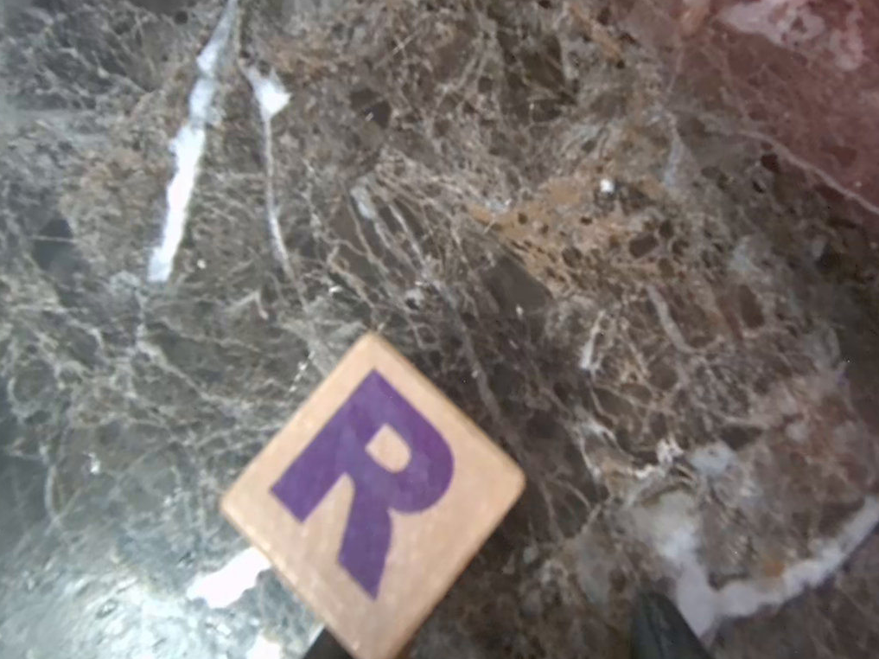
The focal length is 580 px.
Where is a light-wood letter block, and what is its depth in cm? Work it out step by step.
Position in the image: (378, 490)
Edge pixels: (287, 423), (456, 578)
Size in the image = sqrt((456 - 287)^2 + (578 - 423)^2) = 229 px
Real size: about 2.9 cm
Distance = focal length * real size / size in the image = 580 * 2.9 / 229 = 7.3 cm
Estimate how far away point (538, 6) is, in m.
0.13
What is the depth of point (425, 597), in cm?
7.3
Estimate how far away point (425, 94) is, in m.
0.12
